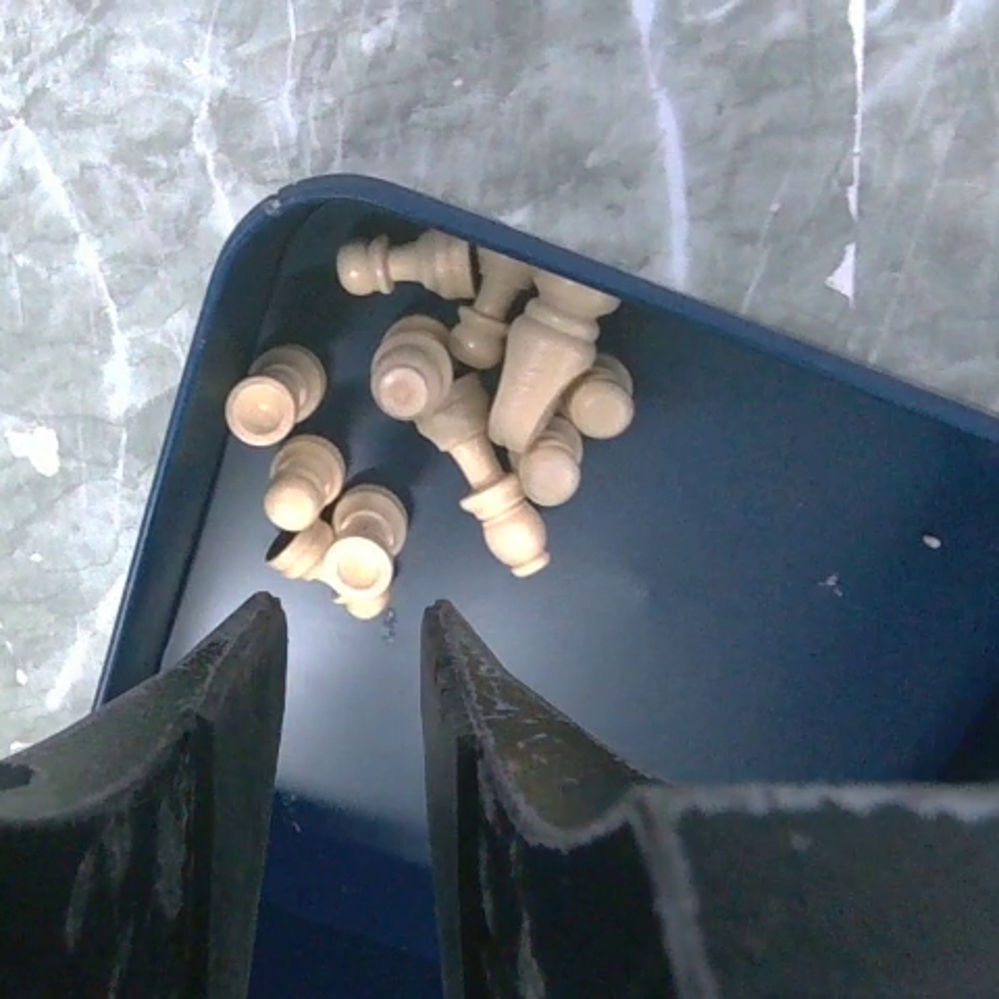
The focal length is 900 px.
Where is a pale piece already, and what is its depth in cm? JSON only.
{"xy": [277, 396], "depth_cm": 16.8}
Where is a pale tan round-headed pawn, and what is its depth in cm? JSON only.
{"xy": [602, 394], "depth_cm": 16.5}
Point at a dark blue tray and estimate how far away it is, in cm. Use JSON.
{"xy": [866, 592], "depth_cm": 19.8}
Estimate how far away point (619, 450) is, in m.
0.195
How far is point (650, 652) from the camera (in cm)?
20.9
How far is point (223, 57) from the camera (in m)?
0.180
